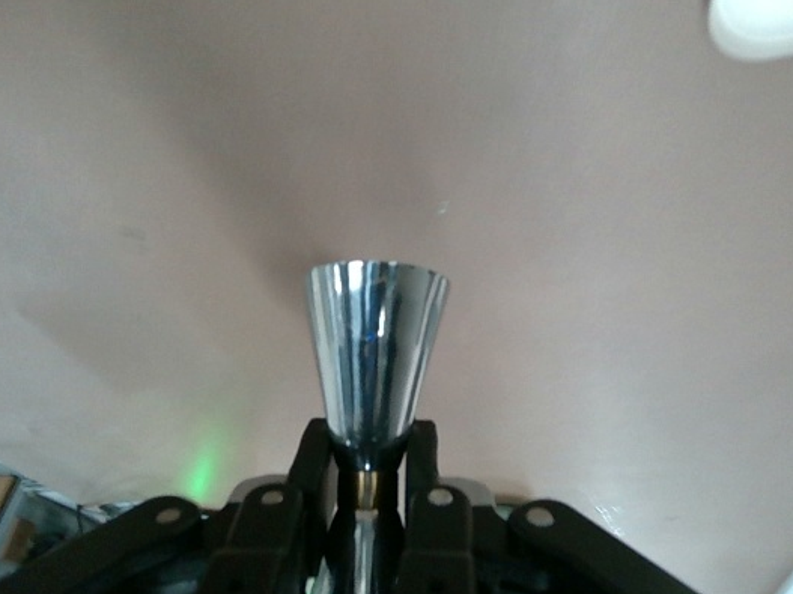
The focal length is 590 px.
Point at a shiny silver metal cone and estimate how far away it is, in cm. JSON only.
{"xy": [376, 310], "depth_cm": 14.4}
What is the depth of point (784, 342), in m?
0.536
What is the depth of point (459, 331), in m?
0.545
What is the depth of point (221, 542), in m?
0.110
